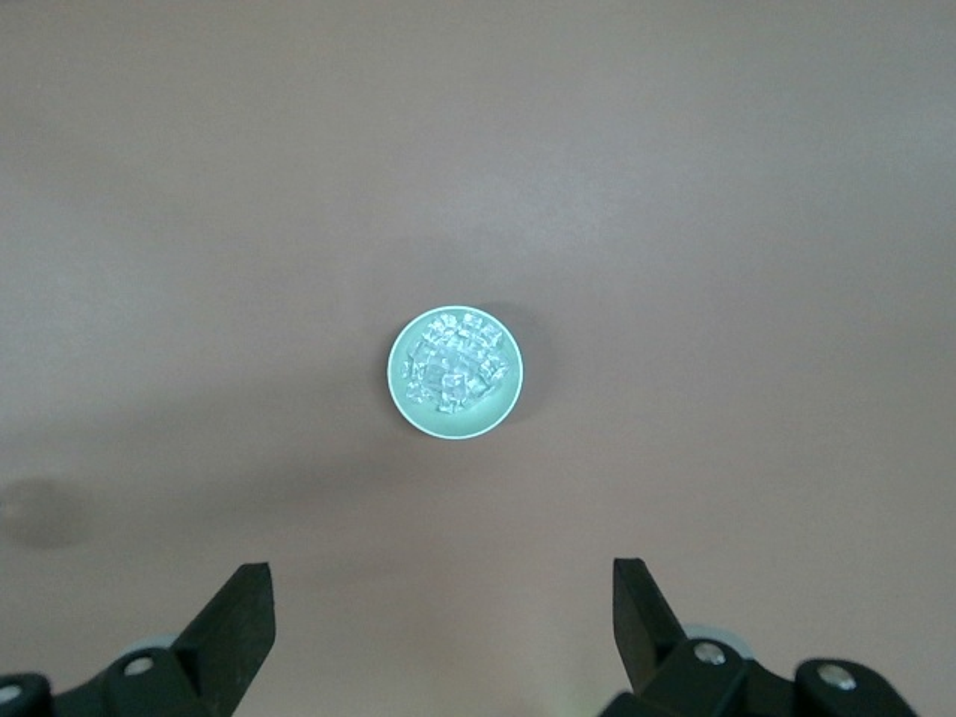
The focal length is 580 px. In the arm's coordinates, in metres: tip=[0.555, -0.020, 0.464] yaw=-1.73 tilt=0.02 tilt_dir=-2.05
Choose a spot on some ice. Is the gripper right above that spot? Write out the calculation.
Ice: pixel (457, 366)
Going straight down, the gripper lands at: (460, 367)
Error right in the image: about -0.002 m
Error up in the image: about 0.001 m
Image right, in the arm's axes = (cos(yaw), sin(yaw)) = (cos(-1.73), sin(-1.73)) = (-0.159, -0.987)
Image up, in the arm's axes = (-sin(yaw), cos(yaw)) = (0.987, -0.159)
Move = error right * image right + error up * image up = -0.002 * (-0.159, -0.987) + 0.001 * (0.987, -0.159) = (0.001, 0.002) m
Target = tip + move = (0.555, -0.020) + (0.001, 0.002) = (0.556, -0.018) m
Length of the move = sqrt(0.001^2 + 0.002^2) = 0.002 m
Lined up (within 0.02 m)? 0.002 < 0.02, so yes
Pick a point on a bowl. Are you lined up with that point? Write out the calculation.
Bowl: pixel (404, 395)
Going straight down, the gripper lands at: (460, 367)
Error right in the image: about -0.058 m
Error up in the image: about -0.026 m
Image right, in the arm's axes = (cos(yaw), sin(yaw)) = (cos(-1.73), sin(-1.73)) = (-0.159, -0.987)
Image up, in the arm's axes = (-sin(yaw), cos(yaw)) = (0.987, -0.159)
Move = error right * image right + error up * image up = -0.058 * (-0.159, -0.987) + (-0.026) * (0.987, -0.159) = (-0.016, 0.061) m
Target = tip + move = (0.555, -0.020) + (-0.016, 0.061) = (0.539, 0.041) m
Length of the move = sqrt((-0.016)^2 + 0.061^2) = 0.063 m
Lined up (within 0.02 m)? 0.063 >= 0.02, so no
